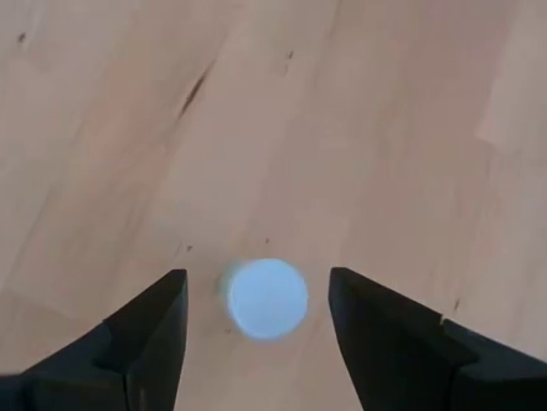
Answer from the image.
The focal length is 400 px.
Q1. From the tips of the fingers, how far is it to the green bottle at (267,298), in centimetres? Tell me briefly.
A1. Straight-line range from the fingertips to the green bottle at (267,298): 2.5 centimetres.

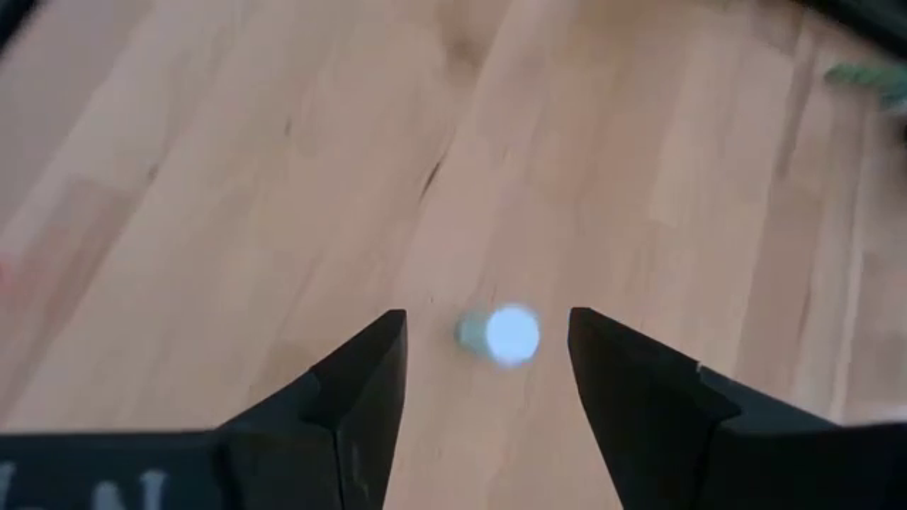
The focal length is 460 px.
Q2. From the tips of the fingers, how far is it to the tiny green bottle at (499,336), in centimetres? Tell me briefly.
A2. Straight-line range from the fingertips to the tiny green bottle at (499,336): 10.5 centimetres.

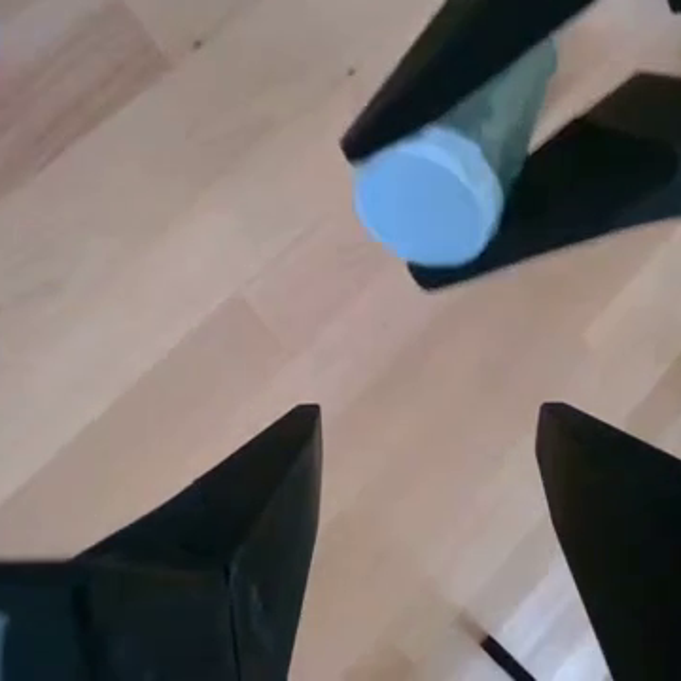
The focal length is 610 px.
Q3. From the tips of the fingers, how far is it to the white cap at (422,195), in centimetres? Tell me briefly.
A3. Straight-line range from the fingertips to the white cap at (422,195): 4.4 centimetres.

